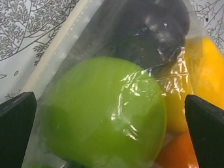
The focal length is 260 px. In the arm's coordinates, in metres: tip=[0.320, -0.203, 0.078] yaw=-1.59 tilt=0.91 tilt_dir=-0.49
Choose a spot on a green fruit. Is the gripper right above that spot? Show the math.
Green fruit: at (104, 115)
Where the gripper would land: (109, 99)
Error right in the image ≈ -0.005 m
Error up in the image ≈ -0.007 m
Image right, in the arm's axes = (cos(yaw), sin(yaw)) = (cos(-1.59), sin(-1.59)) = (-0.019, -1.000)
Image up, in the arm's axes = (-sin(yaw), cos(yaw)) = (1.000, -0.019)
Move = error right * image right + error up * image up = -0.005 * (-0.019, -1.000) + (-0.007) * (1.000, -0.019) = (-0.007, 0.005) m
New position = tip + move = (0.320, -0.203) + (-0.007, 0.005) = (0.313, -0.198) m
Length of the move = sqrt((-0.007)^2 + 0.005^2) = 0.009 m
Lined up (within 0.02 m)? 0.009 < 0.02, so yes
